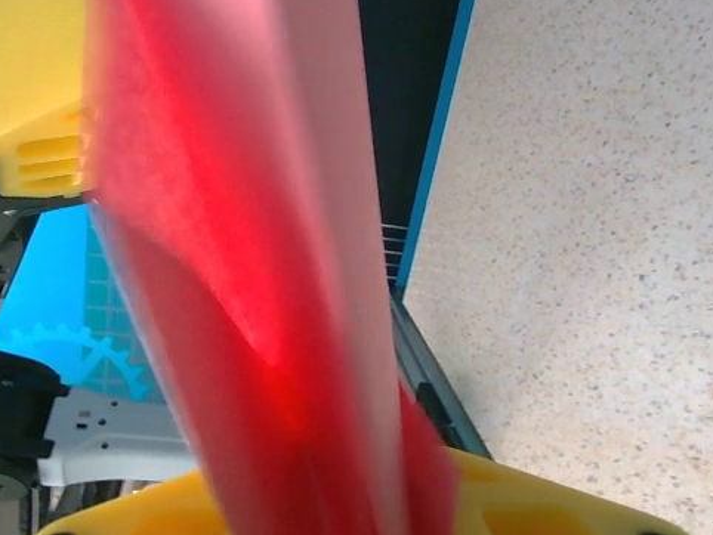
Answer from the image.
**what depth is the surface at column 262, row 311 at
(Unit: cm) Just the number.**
5.3

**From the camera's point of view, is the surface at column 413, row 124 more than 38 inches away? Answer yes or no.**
no

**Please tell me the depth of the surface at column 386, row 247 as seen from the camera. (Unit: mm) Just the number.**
799

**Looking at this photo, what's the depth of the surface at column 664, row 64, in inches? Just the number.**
12.9

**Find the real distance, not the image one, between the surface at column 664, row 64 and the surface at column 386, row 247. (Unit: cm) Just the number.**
49.8

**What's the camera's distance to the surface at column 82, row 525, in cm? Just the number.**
6.5

